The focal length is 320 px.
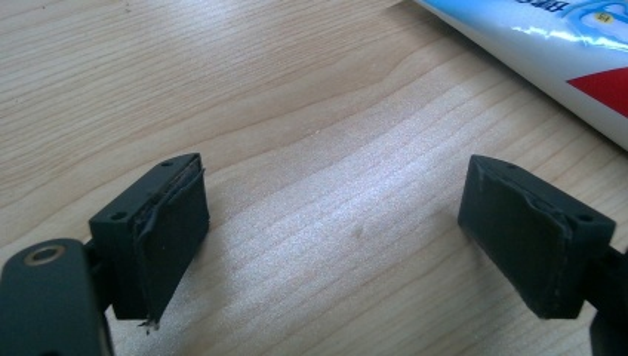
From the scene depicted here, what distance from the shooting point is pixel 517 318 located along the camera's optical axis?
93mm

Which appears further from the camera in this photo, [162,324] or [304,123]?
[304,123]

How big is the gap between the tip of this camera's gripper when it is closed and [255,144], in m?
0.03

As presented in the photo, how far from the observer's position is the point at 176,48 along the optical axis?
13.2cm

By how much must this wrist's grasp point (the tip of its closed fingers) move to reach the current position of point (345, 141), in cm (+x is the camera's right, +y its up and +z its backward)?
(0.2, 1.5, -0.4)

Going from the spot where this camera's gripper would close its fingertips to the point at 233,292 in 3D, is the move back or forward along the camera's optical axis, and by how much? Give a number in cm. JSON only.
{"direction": "back", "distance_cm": 1.7}

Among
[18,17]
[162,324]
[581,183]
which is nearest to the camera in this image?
[162,324]

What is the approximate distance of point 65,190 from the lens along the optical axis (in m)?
0.11

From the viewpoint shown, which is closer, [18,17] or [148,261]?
[148,261]

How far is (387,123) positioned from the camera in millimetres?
119

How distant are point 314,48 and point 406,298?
0.10 m

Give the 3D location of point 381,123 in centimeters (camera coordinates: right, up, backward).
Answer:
(2.5, 2.0, -11.9)

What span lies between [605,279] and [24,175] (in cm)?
16.1

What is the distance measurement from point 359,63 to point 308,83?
0.02 m

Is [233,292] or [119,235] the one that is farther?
[233,292]

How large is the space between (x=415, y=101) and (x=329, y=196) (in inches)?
2.05

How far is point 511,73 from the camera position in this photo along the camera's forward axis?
0.429 feet

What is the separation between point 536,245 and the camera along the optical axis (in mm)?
69

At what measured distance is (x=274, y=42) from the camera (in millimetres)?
135

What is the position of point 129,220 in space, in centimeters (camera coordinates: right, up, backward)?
(-3.5, -0.8, -6.1)

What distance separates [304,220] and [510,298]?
0.216 feet

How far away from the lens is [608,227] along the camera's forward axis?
60 millimetres

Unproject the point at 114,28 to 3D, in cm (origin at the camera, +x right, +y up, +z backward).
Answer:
(-8.5, 6.4, -13.6)

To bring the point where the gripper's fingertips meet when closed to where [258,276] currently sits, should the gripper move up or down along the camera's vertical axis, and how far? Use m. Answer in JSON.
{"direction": "down", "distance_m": 0.027}

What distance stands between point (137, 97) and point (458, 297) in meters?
0.13

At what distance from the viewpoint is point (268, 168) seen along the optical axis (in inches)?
4.36

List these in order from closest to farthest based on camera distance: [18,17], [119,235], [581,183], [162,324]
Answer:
[119,235]
[162,324]
[581,183]
[18,17]
